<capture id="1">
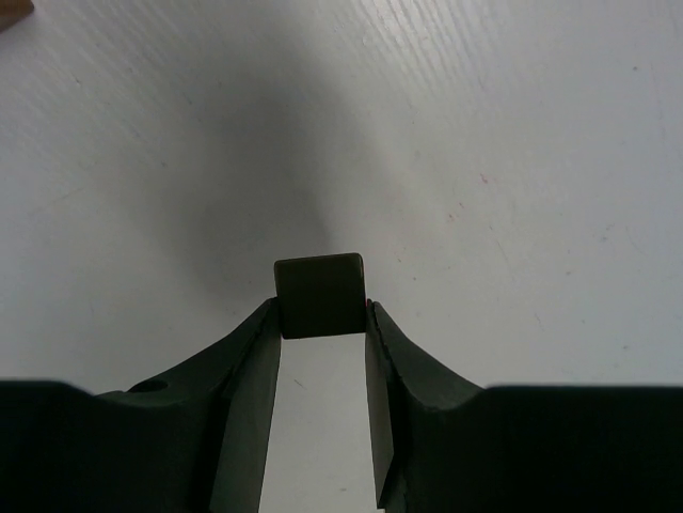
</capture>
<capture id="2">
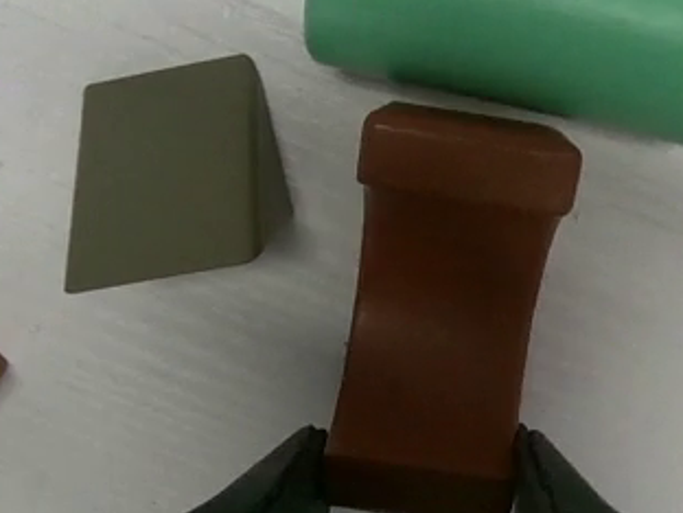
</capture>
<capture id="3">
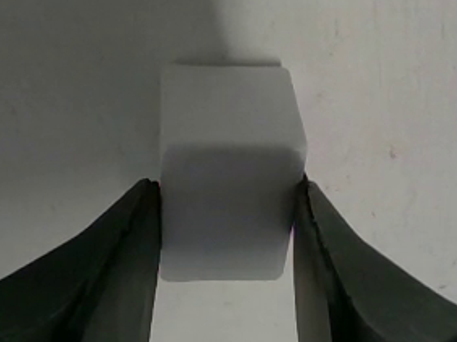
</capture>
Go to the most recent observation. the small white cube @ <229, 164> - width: 1.2 inches
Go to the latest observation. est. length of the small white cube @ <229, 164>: 2.0 inches
